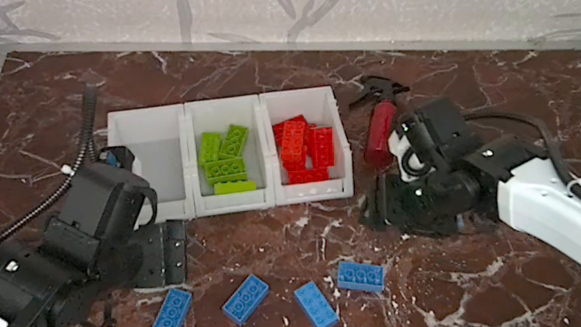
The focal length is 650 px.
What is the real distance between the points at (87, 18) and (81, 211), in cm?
73.0
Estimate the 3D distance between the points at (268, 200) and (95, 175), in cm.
44.9
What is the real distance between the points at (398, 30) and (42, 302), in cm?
92.1
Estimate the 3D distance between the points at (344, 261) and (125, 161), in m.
0.42
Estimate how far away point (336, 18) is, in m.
1.23
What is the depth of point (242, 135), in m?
1.07
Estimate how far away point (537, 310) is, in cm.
91.0
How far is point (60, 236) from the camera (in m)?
0.56
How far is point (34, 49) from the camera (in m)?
1.25
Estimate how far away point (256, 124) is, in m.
1.03
